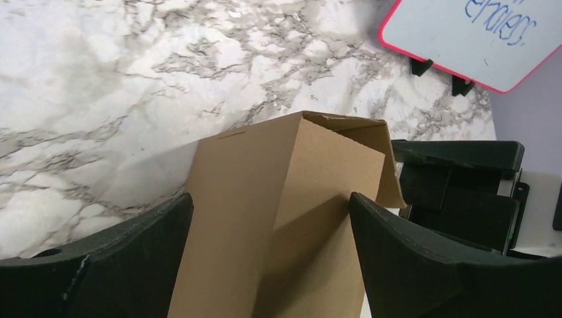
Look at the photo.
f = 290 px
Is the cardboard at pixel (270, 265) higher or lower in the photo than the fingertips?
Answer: lower
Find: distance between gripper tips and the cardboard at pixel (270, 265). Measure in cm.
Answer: 3.4
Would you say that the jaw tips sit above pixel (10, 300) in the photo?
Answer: yes
